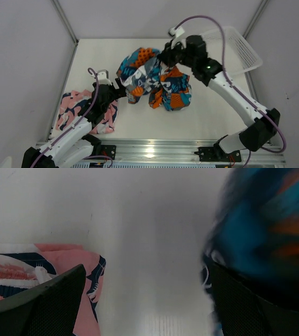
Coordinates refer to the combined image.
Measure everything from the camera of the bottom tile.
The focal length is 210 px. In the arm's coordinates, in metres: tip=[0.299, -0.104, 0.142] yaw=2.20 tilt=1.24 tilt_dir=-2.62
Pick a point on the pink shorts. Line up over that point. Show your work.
Pink shorts: pixel (62, 255)
Where the gripper would land: (115, 293)
Error right in the image: about -0.067 m
Error up in the image: about 0.037 m
Image right, in the arm's axes = (cos(yaw), sin(yaw)) = (cos(2.20), sin(2.20)) = (-0.589, 0.808)
Image up, in the arm's axes = (-sin(yaw), cos(yaw)) = (-0.808, -0.589)
Move = error right * image right + error up * image up = -0.067 * (-0.589, 0.808) + 0.037 * (-0.808, -0.589) = (0.010, -0.076) m
Target = tip + move = (0.299, -0.104) + (0.010, -0.076) = (0.309, -0.180) m
Length of the move = sqrt(0.010^2 + (-0.076)^2) = 0.077 m
Lined up to begin with (within 0.02 m)? 0.077 >= 0.02, so no
